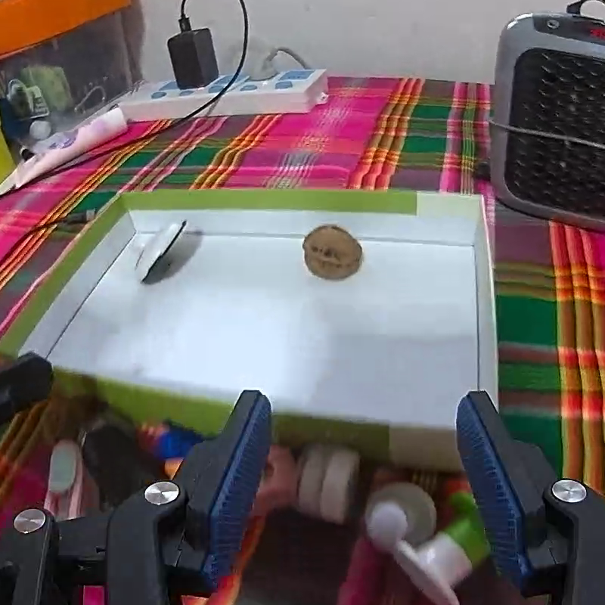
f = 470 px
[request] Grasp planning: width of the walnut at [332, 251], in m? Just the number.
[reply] 0.032
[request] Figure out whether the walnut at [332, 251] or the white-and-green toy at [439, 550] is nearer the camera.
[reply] white-and-green toy
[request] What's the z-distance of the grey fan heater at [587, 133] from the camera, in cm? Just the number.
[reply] 23.5
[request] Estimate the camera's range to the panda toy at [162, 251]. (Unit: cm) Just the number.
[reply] 25.4
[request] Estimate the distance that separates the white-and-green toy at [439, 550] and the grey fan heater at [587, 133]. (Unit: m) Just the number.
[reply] 0.227
